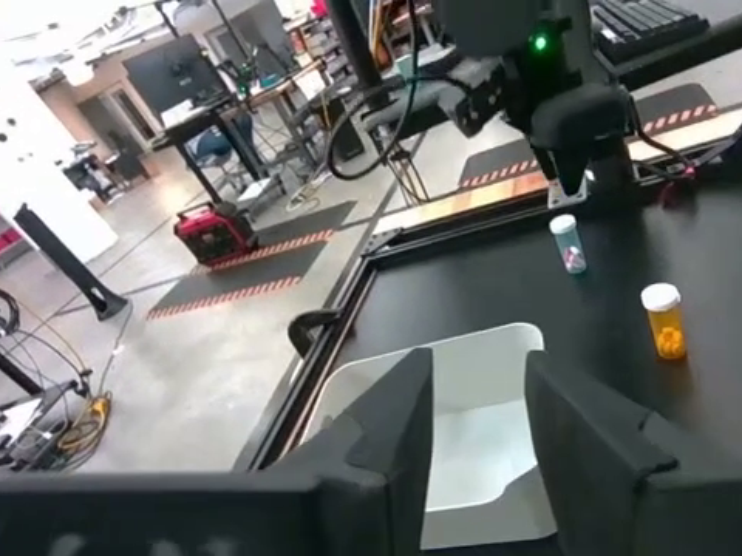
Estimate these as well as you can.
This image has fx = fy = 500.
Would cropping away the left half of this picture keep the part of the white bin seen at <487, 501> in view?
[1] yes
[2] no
1
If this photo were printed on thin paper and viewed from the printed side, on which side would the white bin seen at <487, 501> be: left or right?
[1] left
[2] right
2
